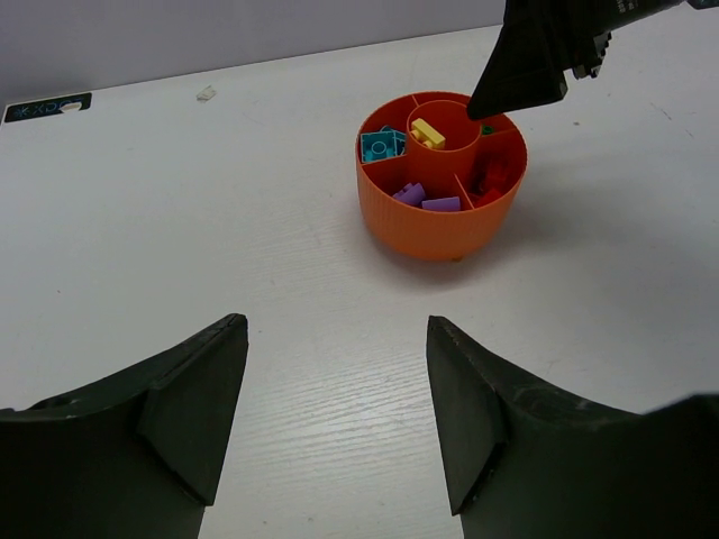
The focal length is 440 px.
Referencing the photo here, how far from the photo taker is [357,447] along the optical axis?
1.163 feet

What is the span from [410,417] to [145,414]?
12.34 inches

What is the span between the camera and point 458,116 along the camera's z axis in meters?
0.385

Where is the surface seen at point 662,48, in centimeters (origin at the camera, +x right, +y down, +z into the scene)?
(42.3, -30.6, 59.3)

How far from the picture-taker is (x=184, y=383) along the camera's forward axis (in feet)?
0.315

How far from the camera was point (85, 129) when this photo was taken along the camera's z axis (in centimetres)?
55.8

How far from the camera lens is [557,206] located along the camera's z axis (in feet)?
1.534

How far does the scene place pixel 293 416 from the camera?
1.211 feet

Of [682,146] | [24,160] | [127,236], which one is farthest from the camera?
[24,160]

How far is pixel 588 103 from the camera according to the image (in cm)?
54.5

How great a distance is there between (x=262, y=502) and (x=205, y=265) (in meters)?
0.230

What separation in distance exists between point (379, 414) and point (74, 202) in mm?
414

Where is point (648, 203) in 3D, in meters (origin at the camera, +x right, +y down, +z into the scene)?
(0.317, -0.075, 0.464)

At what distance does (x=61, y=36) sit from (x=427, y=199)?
504 millimetres

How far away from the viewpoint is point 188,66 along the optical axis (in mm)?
603

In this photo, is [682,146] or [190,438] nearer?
[190,438]

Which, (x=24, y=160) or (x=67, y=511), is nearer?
(x=67, y=511)

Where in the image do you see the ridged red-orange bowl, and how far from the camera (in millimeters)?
(438,230), 371 millimeters
